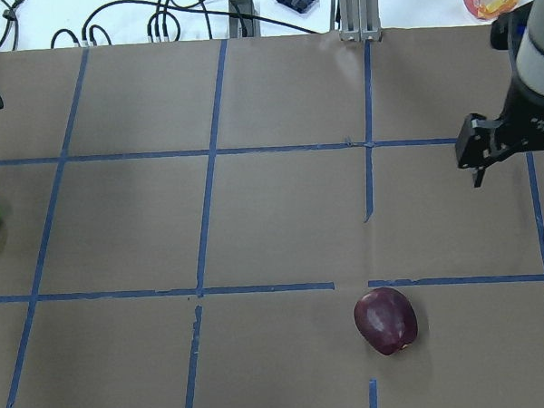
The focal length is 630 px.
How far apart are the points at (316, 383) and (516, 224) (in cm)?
36.4
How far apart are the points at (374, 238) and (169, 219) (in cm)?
31.1
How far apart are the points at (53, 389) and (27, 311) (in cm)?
13.1
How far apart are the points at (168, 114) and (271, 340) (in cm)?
44.1
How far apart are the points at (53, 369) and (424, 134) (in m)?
0.637
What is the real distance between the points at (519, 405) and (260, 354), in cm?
34.5
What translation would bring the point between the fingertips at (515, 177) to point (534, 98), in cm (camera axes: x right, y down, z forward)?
-2.1, -4.4, -15.3
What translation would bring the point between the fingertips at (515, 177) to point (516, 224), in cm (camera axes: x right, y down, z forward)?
4.6, 3.5, 17.8
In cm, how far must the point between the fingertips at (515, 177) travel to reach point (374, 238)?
24.8
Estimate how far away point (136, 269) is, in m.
0.913
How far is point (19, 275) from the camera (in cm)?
91.8
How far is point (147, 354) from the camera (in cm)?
86.2
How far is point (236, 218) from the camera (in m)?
0.944
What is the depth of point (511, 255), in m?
0.892
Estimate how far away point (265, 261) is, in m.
0.909
